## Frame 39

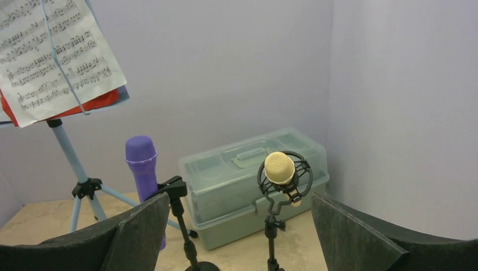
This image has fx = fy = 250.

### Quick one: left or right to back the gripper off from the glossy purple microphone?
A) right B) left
A

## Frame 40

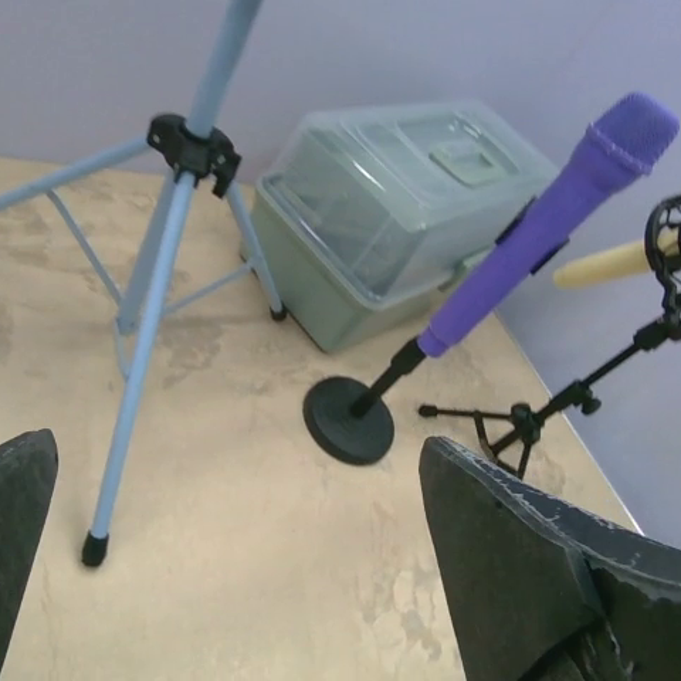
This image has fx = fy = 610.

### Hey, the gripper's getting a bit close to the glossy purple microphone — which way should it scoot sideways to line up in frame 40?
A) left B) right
B

